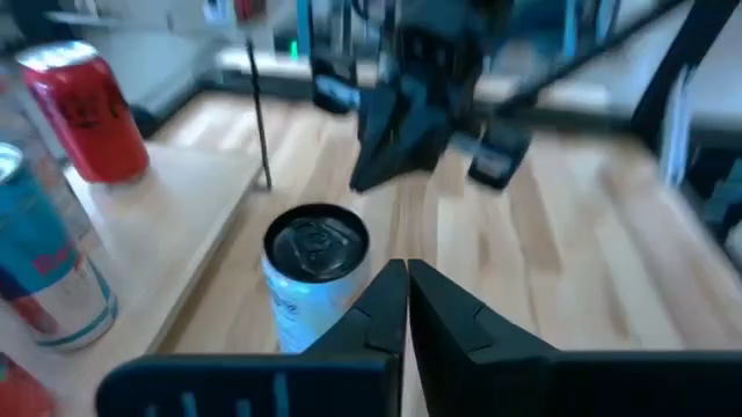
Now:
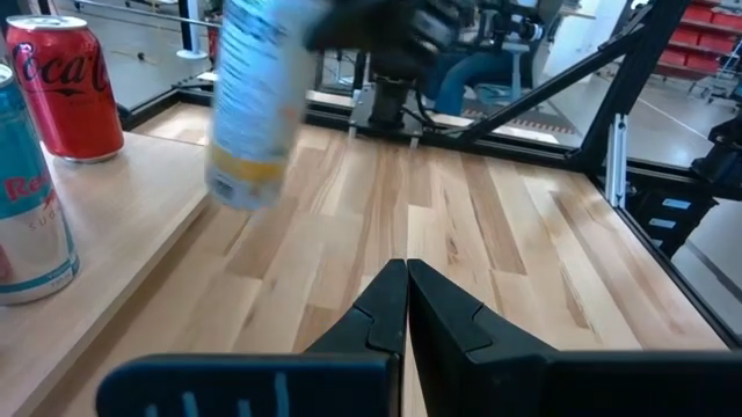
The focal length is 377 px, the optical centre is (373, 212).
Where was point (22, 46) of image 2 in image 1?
[39, 87]
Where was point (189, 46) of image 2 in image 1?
[215, 4]
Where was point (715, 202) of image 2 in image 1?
out of view
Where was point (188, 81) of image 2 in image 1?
[210, 67]
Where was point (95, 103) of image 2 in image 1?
[114, 130]
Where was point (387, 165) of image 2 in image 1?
hidden
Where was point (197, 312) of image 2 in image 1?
[232, 334]
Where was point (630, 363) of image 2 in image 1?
on the gripper
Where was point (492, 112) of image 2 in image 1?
[530, 78]
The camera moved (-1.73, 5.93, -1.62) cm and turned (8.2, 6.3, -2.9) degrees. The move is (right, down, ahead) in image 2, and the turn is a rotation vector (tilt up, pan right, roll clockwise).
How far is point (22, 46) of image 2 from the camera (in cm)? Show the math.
In image 1: (39, 87)
Lens distortion: small
With the camera's turn undone = (39, 87) rotated by (-8.2, -6.3, 2.9) degrees = (-20, 116)
Parallax in y = 116 - 46 = 70 px
Pixels from centre = 116 - 212 = -96 px
Depth = (focal length · move down - pixels from centre · move ahead) / parallax = (377 · 5.93 - (-96) · (-1.62)) / 70 = (2235.61 - 155.52) / 70 = 2080.09 / 70 = 29.7 cm
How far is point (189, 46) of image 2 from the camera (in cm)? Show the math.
In image 1: (215, 4)
Lens distortion: small
With the camera's turn undone = (215, 4) rotated by (-8.2, -6.3, 2.9) degrees = (186, 53)
Parallax in y = 53 - 46 = 7 px, too small to triangulate
Estimated depth ≈ 390.3 cm
